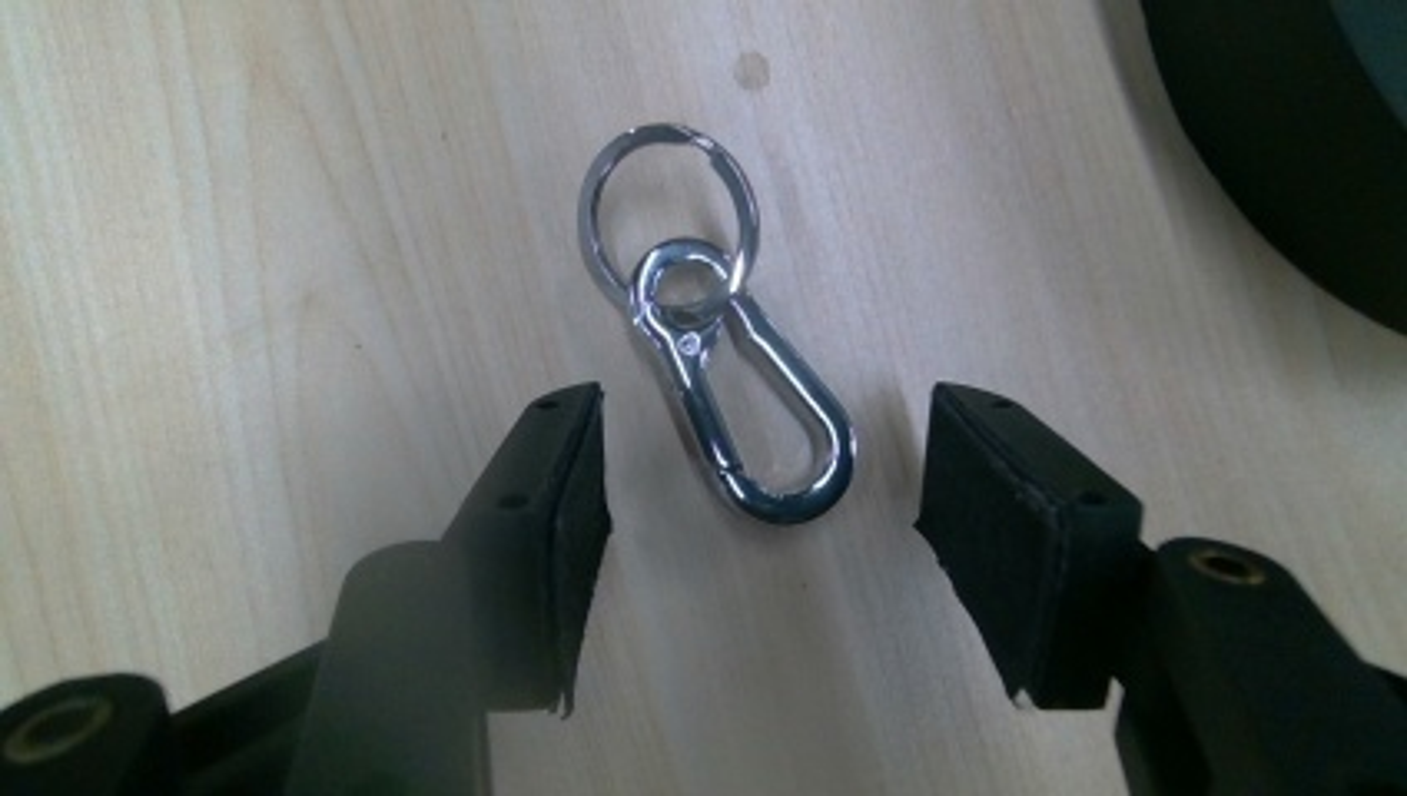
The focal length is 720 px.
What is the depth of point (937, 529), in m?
0.092
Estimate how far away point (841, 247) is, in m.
0.119
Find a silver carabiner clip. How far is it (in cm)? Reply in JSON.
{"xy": [681, 330], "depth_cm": 11.6}
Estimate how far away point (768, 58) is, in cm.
11.9
